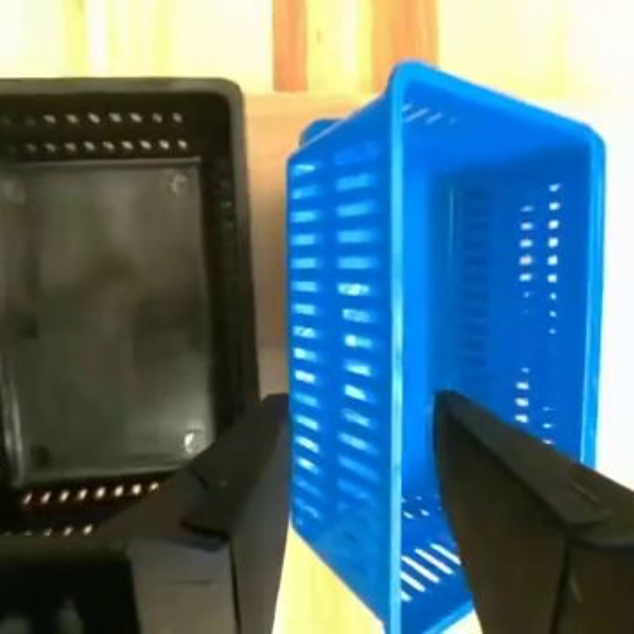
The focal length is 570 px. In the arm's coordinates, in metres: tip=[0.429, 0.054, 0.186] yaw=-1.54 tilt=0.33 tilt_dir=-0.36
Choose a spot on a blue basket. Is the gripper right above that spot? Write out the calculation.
Blue basket: at (446, 335)
Going straight down, the gripper lands at: (315, 363)
Error right in the picture ≈ 0.071 m
Error up in the picture ≈ 0.003 m
Picture right, in the arm's axes = (cos(yaw), sin(yaw)) = (cos(-1.54), sin(-1.54)) = (0.031, -1.000)
Picture up, in the arm's axes = (-sin(yaw), cos(yaw)) = (1.000, 0.031)
Move = error right · picture right + error up · picture up = 0.071 · (0.031, -1.000) + 0.003 · (1.000, 0.031) = (0.005, -0.071) m
New position = tip + move = (0.429, 0.054) + (0.005, -0.071) = (0.434, -0.017) m
Length of the move = √(0.005² + (-0.071)²) = 0.071 m
Lined up (within 0.02 m)? 0.071 ≥ 0.02, so no
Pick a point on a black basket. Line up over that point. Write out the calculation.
Black basket: at (57, 289)
Going straight down, the gripper lands at: (315, 363)
Error right in the picture ≈ -0.097 m
Error up in the picture ≈ 0.023 m
Picture right, in the arm's axes = (cos(yaw), sin(yaw)) = (cos(-1.54), sin(-1.54)) = (0.031, -1.000)
Picture up, in the arm's axes = (-sin(yaw), cos(yaw)) = (1.000, 0.031)
Move = error right · picture right + error up · picture up = -0.097 · (0.031, -1.000) + 0.023 · (1.000, 0.031) = (0.020, 0.098) m
New position = tip + move = (0.429, 0.054) + (0.020, 0.098) = (0.449, 0.152) m
Length of the move = √(0.020² + 0.098²) = 0.100 m
Lined up before the move (within 0.02 m)? 0.100 ≥ 0.02, so no
